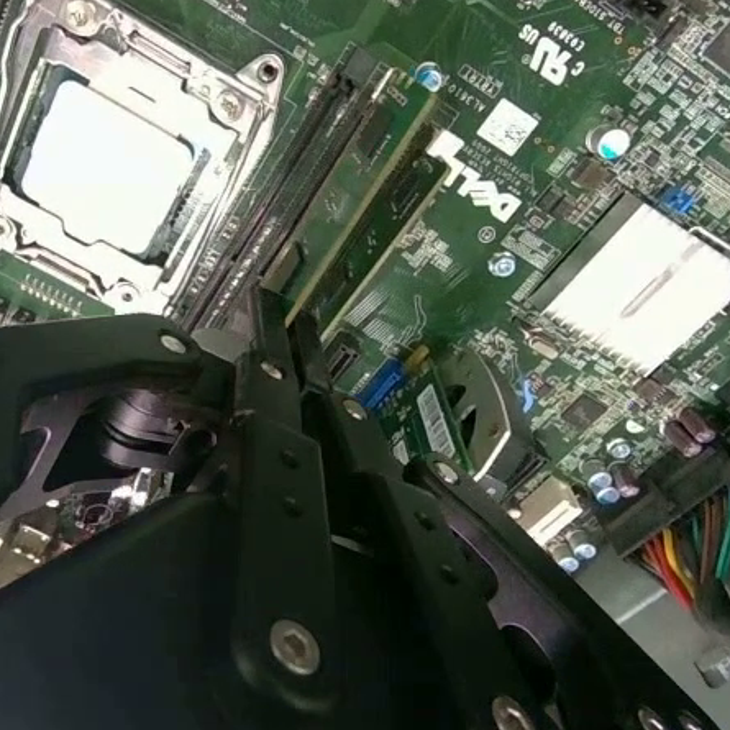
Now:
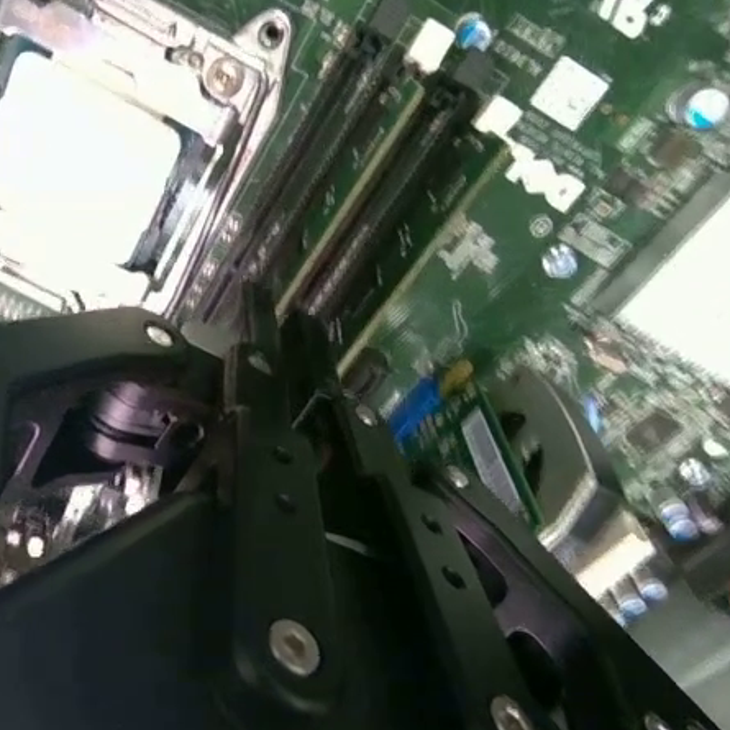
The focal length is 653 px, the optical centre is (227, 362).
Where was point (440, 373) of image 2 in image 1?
[403, 355]
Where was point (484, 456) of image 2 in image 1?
[432, 420]
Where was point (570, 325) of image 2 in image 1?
[511, 317]
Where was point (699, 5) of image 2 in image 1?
[608, 62]
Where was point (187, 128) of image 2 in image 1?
[197, 145]
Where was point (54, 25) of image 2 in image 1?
[92, 59]
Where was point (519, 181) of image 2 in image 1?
[468, 196]
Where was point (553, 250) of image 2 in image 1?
[496, 254]
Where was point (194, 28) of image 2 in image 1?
[205, 65]
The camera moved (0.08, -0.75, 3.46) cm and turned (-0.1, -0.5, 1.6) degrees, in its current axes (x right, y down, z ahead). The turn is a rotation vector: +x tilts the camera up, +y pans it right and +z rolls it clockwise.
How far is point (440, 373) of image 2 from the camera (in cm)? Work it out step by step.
Same point in image 1: (403, 355)
Lens distortion: small
Corrected for the turn = (403, 355) rotated by (0.1, 0.5, -1.6) degrees = (409, 349)
Parallax in x = 409 - 440 = -31 px
Pixels from centre = 409 - 227 = 182 px
Depth = (focal length * move right - pixels from centre * move ahead) / parallax = (653 * 0.08 - 182 * 3.46) / (-31) = (52.24 - 629.72) / (-31) = -577.48 / (-31) = 18.6 cm
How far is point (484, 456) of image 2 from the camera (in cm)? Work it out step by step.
Same point in image 1: (432, 420)
Lens distortion: small
Corrected for the turn = (432, 420) rotated by (0.1, 0.5, -1.6) degrees = (440, 413)
Parallax in x = 440 - 484 = -44 px
Pixels from centre = 440 - 227 = 213 px
Depth = (focal length * move right - pixels from centre * move ahead) / parallax = (653 * 0.08 - 213 * 3.46) / (-44) = (52.24 - 736.98) / (-44) = -684.74 / (-44) = 15.6 cm
